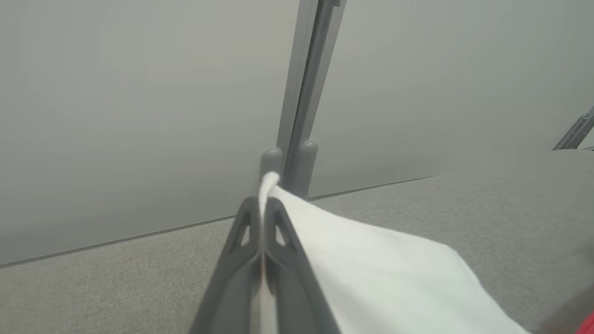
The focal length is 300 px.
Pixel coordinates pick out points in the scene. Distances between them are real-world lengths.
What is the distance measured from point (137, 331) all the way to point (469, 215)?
0.988ft

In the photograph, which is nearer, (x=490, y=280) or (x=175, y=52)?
(x=490, y=280)

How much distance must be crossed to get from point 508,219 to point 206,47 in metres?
0.374

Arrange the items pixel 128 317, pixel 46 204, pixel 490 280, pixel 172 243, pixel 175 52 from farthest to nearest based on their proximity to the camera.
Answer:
pixel 46 204, pixel 175 52, pixel 490 280, pixel 172 243, pixel 128 317

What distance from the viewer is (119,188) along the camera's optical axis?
16.91 inches

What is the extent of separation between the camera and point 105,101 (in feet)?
1.137

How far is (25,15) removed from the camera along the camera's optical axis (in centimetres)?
26.7

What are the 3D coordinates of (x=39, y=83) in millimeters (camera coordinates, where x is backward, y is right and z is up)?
(-306, -280, 92)

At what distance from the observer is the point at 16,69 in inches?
11.37

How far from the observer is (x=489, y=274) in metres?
0.248

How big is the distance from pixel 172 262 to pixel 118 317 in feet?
0.153

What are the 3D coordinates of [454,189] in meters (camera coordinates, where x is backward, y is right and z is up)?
(-0.350, 0.172, -0.025)

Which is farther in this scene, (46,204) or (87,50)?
(46,204)

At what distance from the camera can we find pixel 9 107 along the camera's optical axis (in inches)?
12.03

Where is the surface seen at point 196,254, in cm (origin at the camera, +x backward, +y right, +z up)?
(-20.7, -7.1, -6.2)

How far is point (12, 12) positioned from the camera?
0.859ft

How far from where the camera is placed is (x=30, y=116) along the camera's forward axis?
32.1cm

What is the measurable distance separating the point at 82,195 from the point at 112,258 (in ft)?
0.942

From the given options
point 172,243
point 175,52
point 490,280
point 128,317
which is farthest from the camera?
point 175,52

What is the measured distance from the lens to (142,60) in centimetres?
33.7

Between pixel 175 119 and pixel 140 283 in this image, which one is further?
pixel 175 119

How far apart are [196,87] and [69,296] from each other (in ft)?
0.932

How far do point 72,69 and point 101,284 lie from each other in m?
0.258
